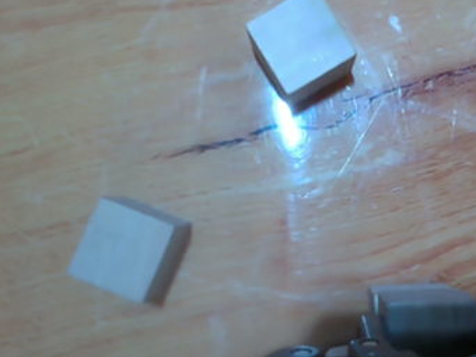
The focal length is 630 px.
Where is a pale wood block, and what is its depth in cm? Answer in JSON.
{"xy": [133, 244], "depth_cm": 22.6}
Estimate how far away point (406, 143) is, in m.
0.257
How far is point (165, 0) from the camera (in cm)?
25.9
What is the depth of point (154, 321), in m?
0.255
